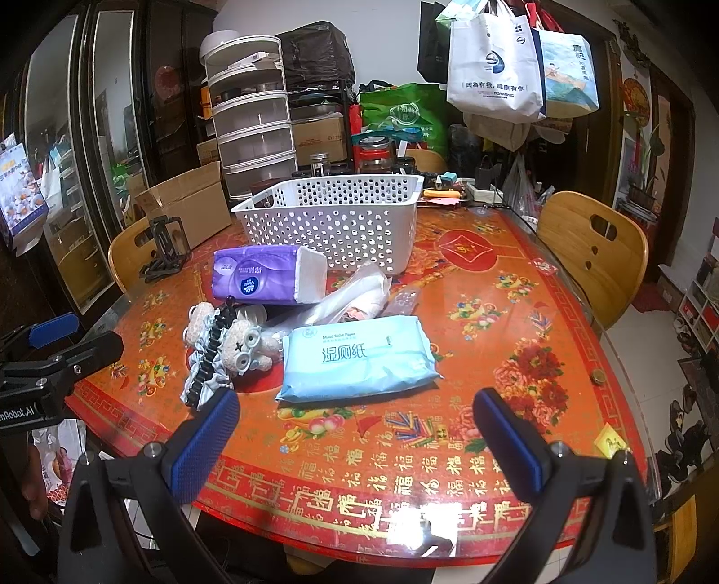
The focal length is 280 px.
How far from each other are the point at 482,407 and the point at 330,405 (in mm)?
189

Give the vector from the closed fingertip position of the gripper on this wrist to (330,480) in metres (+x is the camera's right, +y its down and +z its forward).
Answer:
(-0.023, 0.108, 0.070)

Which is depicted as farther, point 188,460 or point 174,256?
point 174,256

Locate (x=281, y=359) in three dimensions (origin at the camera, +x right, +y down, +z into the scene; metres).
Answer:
(-0.087, 0.059, 0.309)

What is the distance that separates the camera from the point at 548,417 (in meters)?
0.210

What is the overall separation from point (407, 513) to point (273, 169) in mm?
840

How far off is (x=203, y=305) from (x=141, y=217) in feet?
6.048

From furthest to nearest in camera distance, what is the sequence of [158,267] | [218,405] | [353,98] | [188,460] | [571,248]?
1. [353,98]
2. [571,248]
3. [158,267]
4. [218,405]
5. [188,460]

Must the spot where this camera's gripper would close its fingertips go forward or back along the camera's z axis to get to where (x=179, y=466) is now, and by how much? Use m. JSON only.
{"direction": "back", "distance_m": 0.071}

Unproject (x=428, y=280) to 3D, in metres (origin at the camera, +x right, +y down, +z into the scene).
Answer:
(0.112, -0.043, 0.412)

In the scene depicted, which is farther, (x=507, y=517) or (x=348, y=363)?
(x=348, y=363)

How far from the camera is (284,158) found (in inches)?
28.18

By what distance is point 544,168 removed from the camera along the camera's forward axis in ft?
2.546

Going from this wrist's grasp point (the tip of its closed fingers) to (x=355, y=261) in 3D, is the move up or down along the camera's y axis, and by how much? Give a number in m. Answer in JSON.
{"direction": "up", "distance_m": 0.107}

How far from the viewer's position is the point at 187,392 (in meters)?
0.236

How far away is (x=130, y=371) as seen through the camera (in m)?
0.305

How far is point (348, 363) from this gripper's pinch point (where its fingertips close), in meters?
0.130

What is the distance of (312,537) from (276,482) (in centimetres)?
6.0

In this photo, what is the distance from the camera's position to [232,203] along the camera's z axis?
81.5cm

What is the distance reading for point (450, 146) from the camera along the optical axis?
106.1 centimetres

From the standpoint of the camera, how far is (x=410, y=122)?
989 millimetres

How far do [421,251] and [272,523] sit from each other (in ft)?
1.528

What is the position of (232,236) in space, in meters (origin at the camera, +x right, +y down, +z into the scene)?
(-0.321, -0.186, 0.650)

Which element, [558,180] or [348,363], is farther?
[558,180]

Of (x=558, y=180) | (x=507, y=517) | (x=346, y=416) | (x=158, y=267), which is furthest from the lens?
(x=558, y=180)

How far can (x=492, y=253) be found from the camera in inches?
18.44

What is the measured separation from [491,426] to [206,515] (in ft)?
0.805
